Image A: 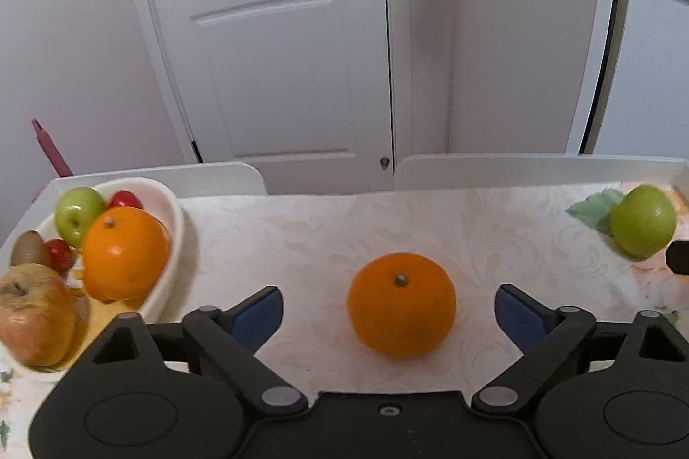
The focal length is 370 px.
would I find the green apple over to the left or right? Right.
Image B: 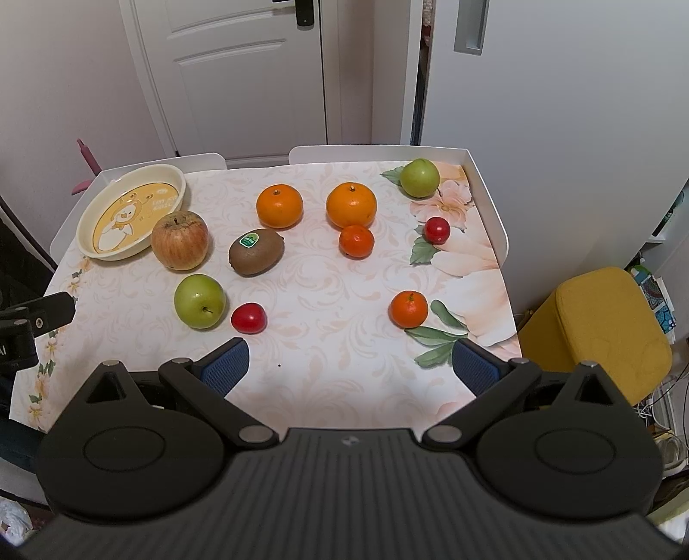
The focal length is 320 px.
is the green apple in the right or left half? Left.
